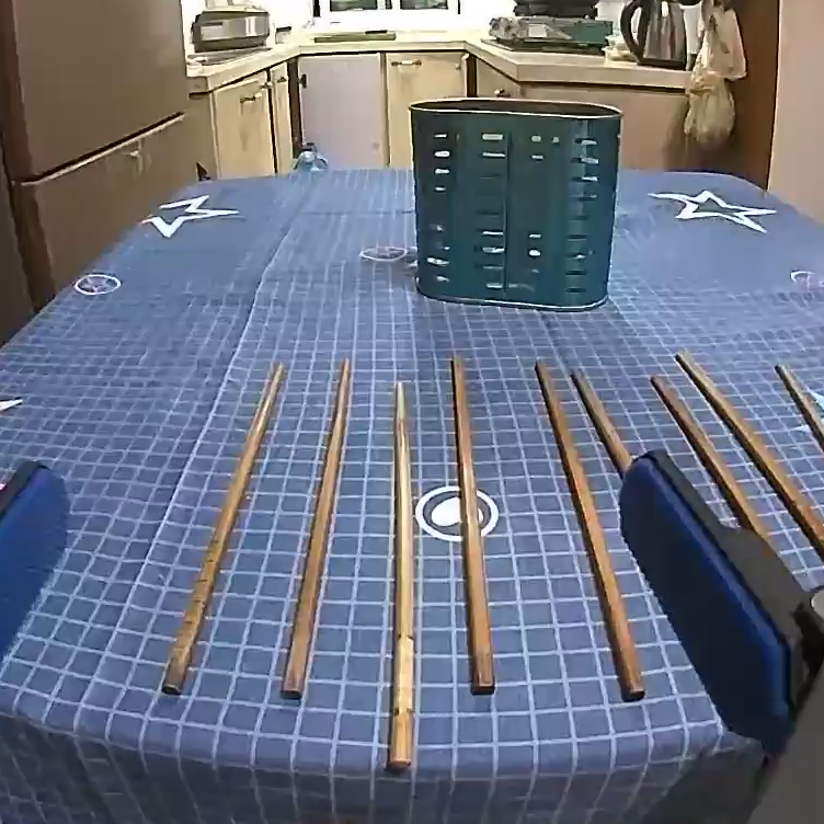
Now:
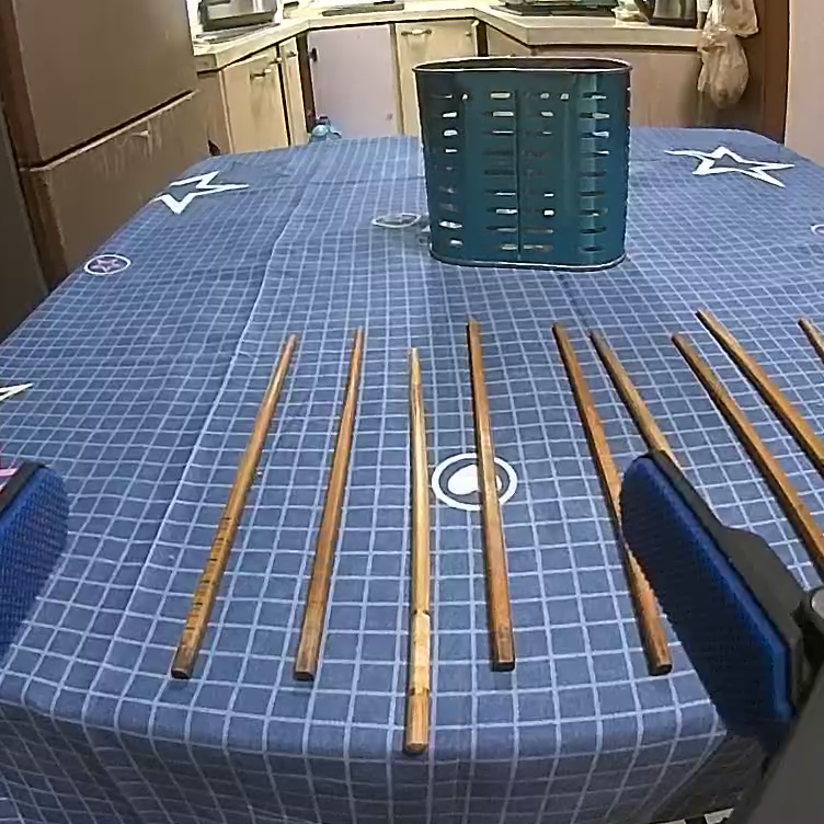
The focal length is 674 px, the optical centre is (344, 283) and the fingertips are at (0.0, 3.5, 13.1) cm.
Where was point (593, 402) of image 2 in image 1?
[573, 441]
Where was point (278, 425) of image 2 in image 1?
[266, 452]
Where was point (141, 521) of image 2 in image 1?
[132, 540]
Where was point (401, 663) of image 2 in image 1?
[385, 684]
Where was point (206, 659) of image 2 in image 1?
[196, 676]
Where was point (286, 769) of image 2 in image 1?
[272, 784]
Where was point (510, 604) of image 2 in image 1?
[490, 631]
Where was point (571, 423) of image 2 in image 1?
[551, 460]
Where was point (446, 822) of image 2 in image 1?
out of view
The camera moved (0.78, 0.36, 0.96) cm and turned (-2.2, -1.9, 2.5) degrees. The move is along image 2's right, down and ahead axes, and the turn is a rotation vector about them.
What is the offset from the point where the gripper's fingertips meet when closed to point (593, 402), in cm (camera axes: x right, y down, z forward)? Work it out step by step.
Match in image 1: (573, 441)
Lens distortion: too large to triangulate
Estimated depth ≈ 31.6 cm
Right of the camera ≈ 12.4 cm
Down from the camera ≈ 6.0 cm
From the fingertips = (right, down, depth) − fingertips = (12.4, 6.0, 31.6) − (0.0, 3.5, 13.1) = (12.4, 2.5, 18.5) cm
Would the fingertips close on that exact spot? no
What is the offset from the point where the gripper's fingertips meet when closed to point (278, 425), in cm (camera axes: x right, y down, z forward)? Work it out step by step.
Match in image 1: (266, 452)
Lens distortion: too large to triangulate
Estimated depth ≈ 33.3 cm
Right of the camera ≈ -3.3 cm
Down from the camera ≈ 7.2 cm
From the fingertips = (right, down, depth) − fingertips = (-3.3, 7.2, 33.3) − (0.0, 3.5, 13.1) = (-3.3, 3.7, 20.2) cm
Would the fingertips close on that exact spot? no
